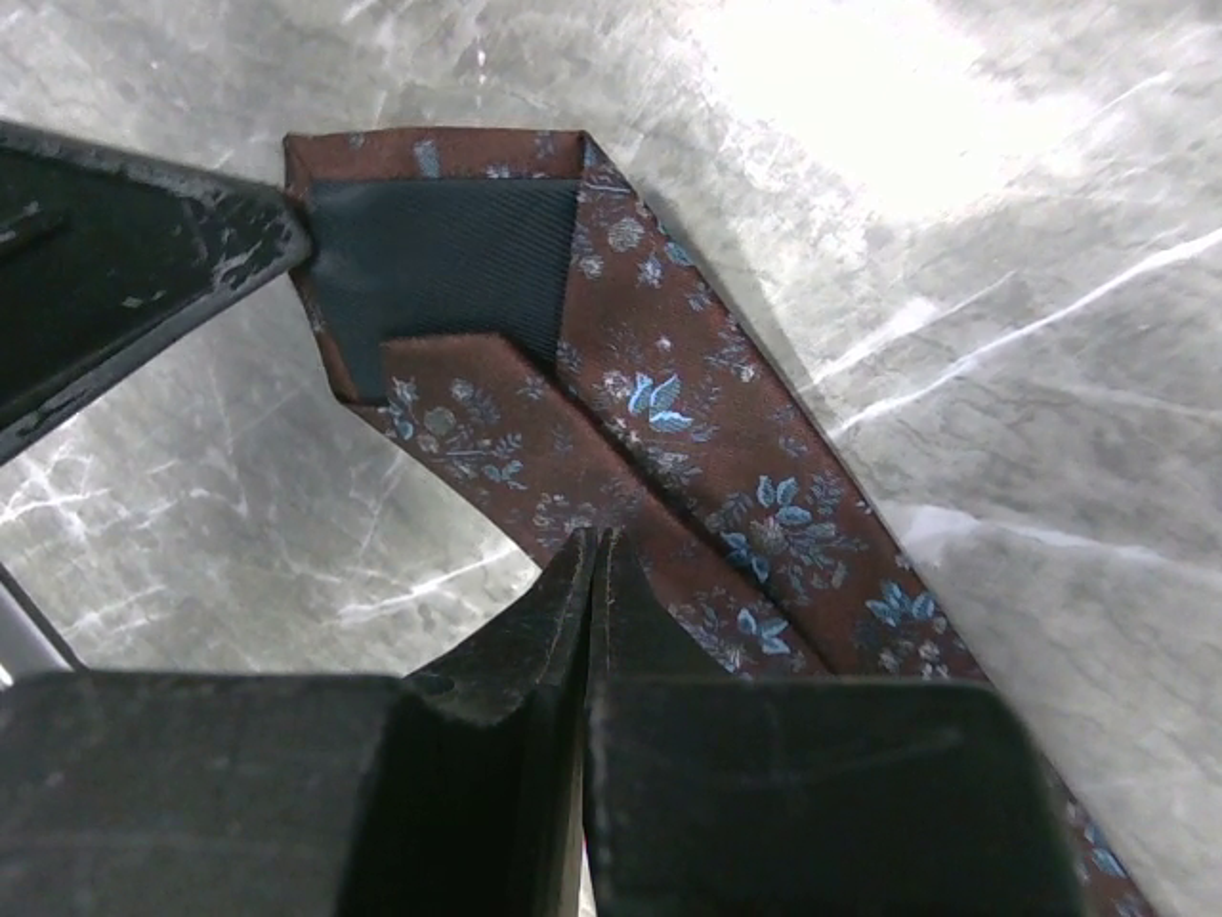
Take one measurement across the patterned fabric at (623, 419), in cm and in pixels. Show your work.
Physical span ≈ 7.3 cm
Endpoints: (498, 524), (737, 324)
Apparent span = sqrt((737 - 498)^2 + (524 - 324)^2) = 312 px
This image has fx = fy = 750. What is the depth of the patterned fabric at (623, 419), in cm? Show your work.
Distance = focal length * physical span / apparent span = 750 * 7.3 / 312 = 17.5 cm
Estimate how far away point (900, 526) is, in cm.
15.7
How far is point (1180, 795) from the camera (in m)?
0.149
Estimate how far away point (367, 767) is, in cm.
3.2
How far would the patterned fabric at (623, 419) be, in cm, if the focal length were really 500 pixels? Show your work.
Distance = focal length * physical span / apparent span = 500 * 7.3 / 312 = 11.7 cm
